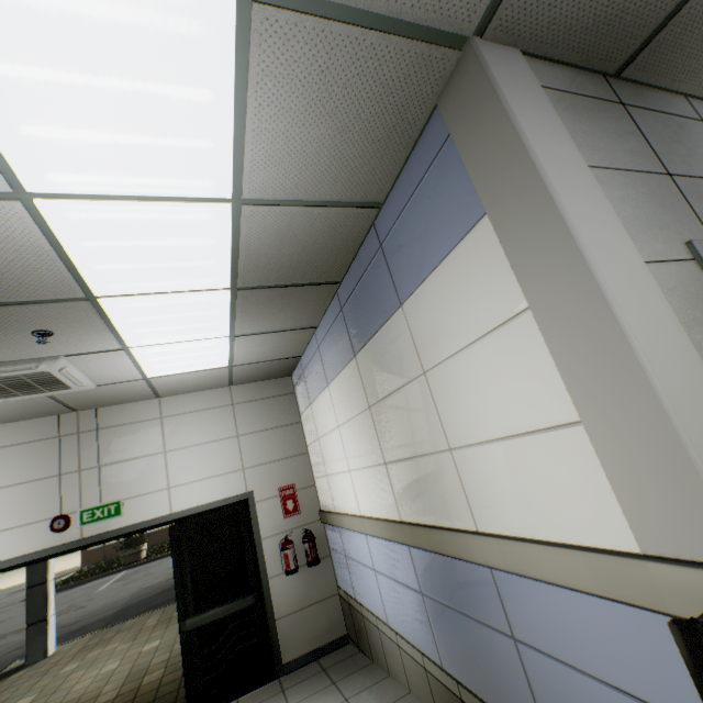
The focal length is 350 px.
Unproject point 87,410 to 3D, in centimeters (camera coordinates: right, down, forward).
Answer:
(-367, 82, 488)

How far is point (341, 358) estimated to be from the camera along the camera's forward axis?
369 cm

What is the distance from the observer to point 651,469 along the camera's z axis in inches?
44.7

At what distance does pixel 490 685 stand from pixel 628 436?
196 centimetres

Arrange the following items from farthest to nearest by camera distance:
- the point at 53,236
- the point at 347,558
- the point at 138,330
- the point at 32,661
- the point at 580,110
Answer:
the point at 32,661 → the point at 347,558 → the point at 138,330 → the point at 53,236 → the point at 580,110

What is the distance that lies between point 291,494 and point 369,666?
2.22 metres

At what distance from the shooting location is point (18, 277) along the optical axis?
220cm

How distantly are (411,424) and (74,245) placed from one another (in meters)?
2.42

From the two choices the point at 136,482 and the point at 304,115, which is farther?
the point at 136,482

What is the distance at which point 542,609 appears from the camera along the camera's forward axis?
1670mm

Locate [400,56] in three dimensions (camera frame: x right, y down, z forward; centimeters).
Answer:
(22, -131, 156)

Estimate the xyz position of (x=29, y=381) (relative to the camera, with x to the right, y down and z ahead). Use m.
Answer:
(-3.17, 0.30, 3.46)

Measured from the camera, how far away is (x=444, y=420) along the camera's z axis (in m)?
2.18

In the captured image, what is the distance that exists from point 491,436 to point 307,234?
1.81 m

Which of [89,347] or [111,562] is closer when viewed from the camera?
[89,347]

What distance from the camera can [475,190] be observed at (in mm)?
1697

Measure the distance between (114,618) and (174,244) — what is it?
39.5 ft

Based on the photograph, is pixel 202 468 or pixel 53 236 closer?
pixel 53 236

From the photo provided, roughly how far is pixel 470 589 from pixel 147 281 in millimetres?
3006

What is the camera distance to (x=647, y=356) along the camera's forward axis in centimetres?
113

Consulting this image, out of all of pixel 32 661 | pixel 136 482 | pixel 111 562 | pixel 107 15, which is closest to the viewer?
pixel 107 15

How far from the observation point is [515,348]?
63.1 inches

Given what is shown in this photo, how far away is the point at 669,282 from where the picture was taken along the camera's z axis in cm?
138
